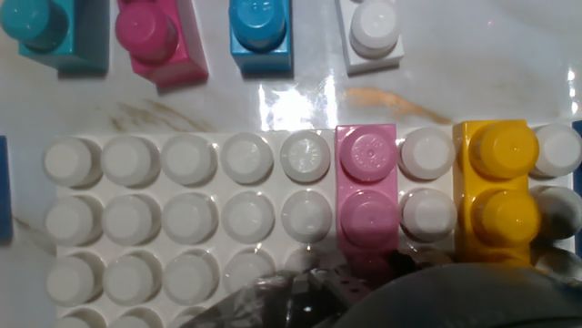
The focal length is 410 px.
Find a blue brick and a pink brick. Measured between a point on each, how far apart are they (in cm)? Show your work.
Blue brick: at (59, 27), depth ~ 21.6 cm
Pink brick: at (366, 150), depth ~ 20.5 cm
Offset in the image plane ~ 17.2 cm
Depth offset = 21.6 - 20.5 = 1.1 cm
Distance = sqrt(offset in the image plane**2 + depth offset**2) = sqrt(17.2**2 + 1.1**2) = 17.2 cm
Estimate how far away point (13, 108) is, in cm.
26.1
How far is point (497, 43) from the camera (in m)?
0.25
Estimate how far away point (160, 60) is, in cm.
21.6
